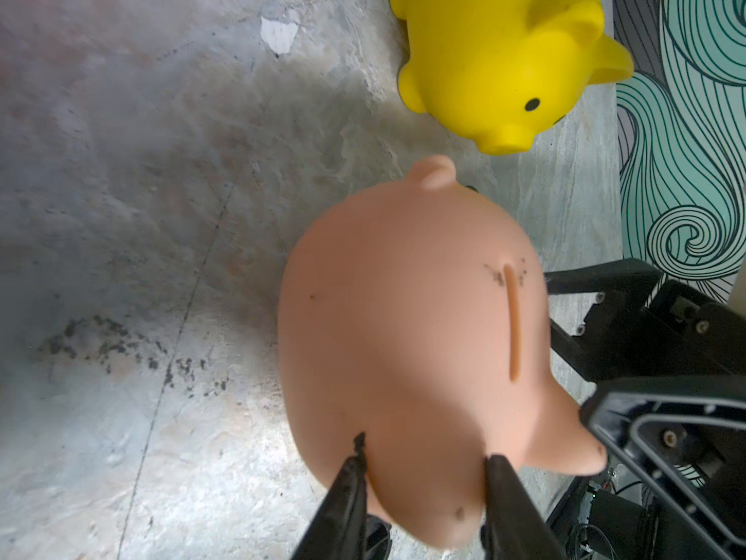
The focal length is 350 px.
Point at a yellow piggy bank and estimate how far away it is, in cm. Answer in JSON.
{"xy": [511, 47], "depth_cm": 17.0}
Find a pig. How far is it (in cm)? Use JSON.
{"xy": [463, 383], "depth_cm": 9.5}
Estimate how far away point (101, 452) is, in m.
0.116
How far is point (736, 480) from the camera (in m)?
0.117
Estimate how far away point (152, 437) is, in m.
0.127
